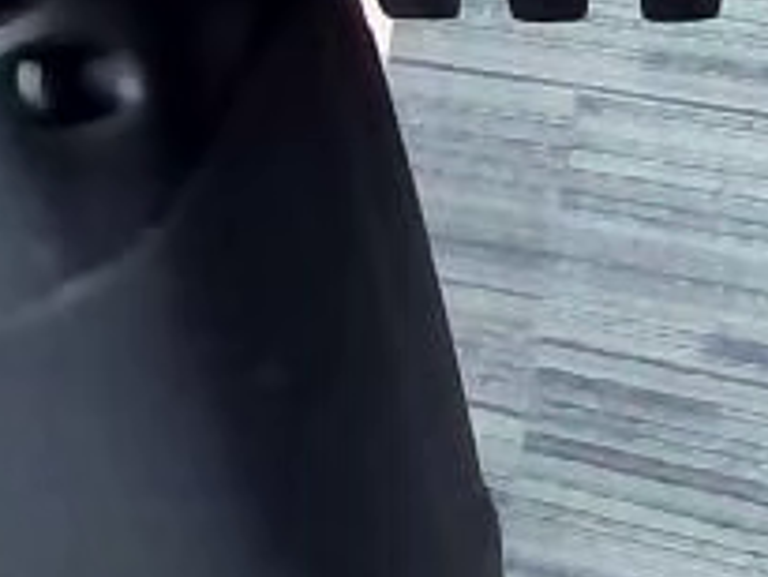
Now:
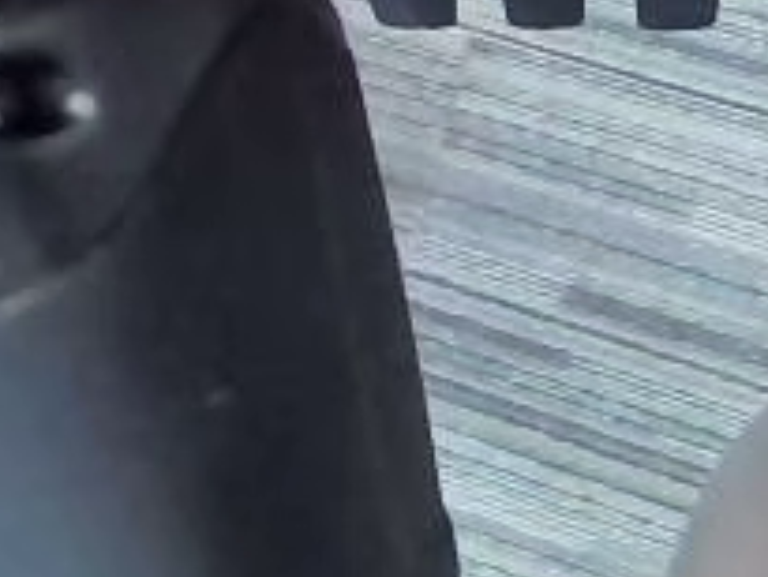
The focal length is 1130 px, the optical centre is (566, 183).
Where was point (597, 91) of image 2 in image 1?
[713, 133]
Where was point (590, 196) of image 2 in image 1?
[719, 241]
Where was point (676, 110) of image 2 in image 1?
out of view
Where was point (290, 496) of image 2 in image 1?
on the gripper
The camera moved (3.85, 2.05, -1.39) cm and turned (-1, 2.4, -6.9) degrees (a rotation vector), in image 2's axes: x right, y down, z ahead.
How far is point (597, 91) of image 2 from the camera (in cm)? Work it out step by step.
In image 1: (713, 133)
Lens distortion: small
Without the rotation = (713, 133) rotated by (1, -2.4, 6.9) degrees = (671, 129)
Disparity in x = 671 - 597 = 74 px
Pixels from centre = 671 - 566 = 105 px
Depth = (focal length * move right - pixels from centre * move ahead) / disparity = (1130 * 3.85 - 105 * (-1.39)) / 74 = (4350.5 - (-145.95)) / 74 = 4496.45 / 74 = 60.8 cm
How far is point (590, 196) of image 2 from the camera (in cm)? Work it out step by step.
In image 1: (719, 241)
Lens distortion: small
Without the rotation = (719, 241) rotated by (1, -2.4, 6.9) degrees = (664, 236)
Disparity in x = 664 - 590 = 74 px
Pixels from centre = 664 - 566 = 98 px
Depth = (focal length * move right - pixels from centre * move ahead) / disparity = (1130 * 3.85 - 98 * (-1.39)) / 74 = (4350.5 - (-136.22)) / 74 = 4486.72 / 74 = 60.6 cm
